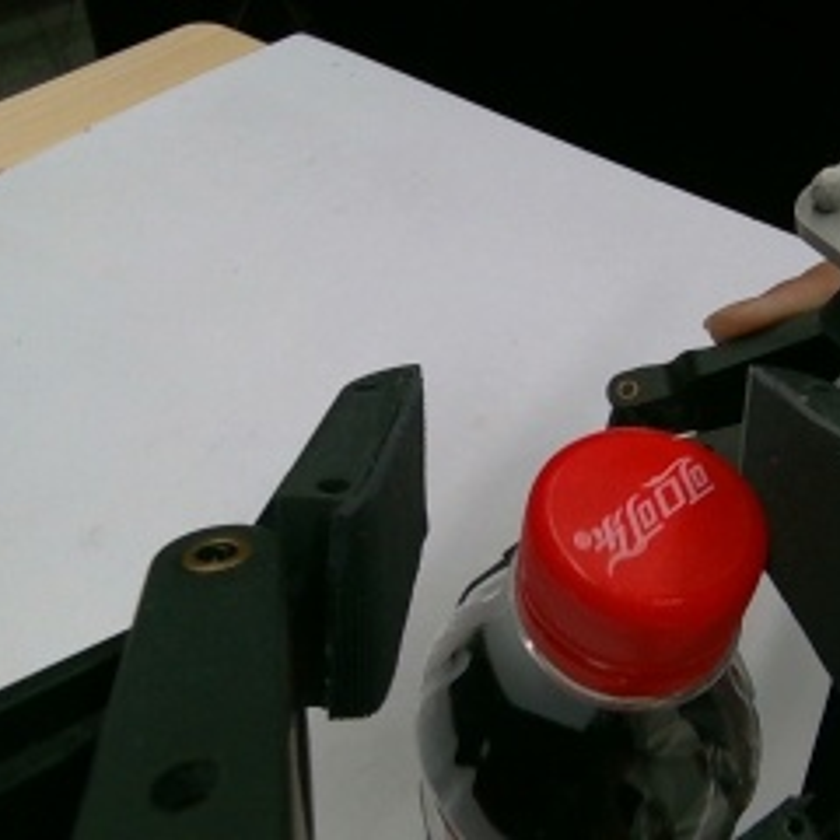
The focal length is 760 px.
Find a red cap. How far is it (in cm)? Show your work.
Location: (642, 530)
Endpoints: (524, 540), (753, 589)
Size in the image = sqrt((753 - 524)**2 + (589 - 540)**2) = 234 px
True size ~ 2.7 cm
Depth = focal length * true size / size in the image = 760 * 2.7 / 234 = 8.8 cm
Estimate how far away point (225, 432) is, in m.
0.331
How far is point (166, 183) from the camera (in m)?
0.425
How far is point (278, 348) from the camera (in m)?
0.365
